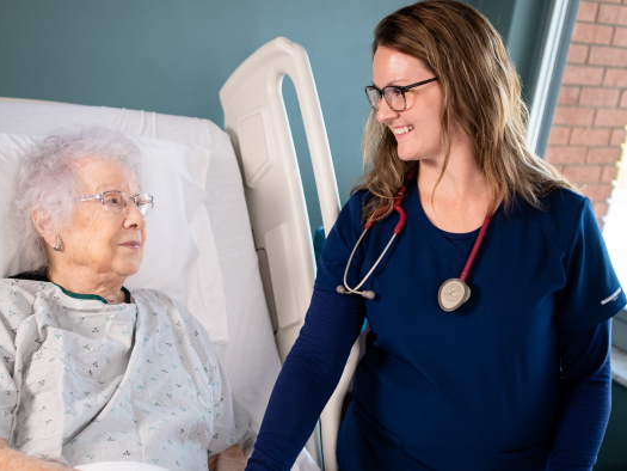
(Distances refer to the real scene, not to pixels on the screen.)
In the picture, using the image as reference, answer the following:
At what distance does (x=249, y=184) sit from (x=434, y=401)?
0.97 meters

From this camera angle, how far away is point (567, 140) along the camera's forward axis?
270cm

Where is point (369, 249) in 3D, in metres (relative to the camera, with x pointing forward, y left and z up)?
(1.34, -0.13, -0.03)

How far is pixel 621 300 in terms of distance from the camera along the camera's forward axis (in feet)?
4.14

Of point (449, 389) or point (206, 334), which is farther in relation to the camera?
point (206, 334)

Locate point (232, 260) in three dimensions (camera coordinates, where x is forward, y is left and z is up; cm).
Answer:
(180, 25, -7)

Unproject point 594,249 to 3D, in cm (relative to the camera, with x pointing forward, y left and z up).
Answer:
(127, -58, -3)

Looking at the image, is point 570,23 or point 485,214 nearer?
point 485,214

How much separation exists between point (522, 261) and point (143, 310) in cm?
89

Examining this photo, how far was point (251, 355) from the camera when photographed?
1.72 meters

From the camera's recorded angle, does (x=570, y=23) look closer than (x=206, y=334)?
No

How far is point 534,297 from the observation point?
1.23m

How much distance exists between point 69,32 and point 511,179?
1556 mm

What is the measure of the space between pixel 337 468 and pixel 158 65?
153cm

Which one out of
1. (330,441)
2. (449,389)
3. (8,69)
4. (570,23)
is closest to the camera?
(449,389)

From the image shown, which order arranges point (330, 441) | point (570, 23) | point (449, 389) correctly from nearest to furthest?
point (449, 389), point (330, 441), point (570, 23)

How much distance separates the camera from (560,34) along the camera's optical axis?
2586 millimetres

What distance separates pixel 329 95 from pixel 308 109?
1001 mm

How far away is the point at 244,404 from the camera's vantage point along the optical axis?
1.66 metres

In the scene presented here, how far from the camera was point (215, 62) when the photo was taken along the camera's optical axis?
2.27m

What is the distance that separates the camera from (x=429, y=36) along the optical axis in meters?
1.21

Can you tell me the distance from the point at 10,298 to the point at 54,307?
97mm

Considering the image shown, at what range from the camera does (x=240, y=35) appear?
2.29 meters
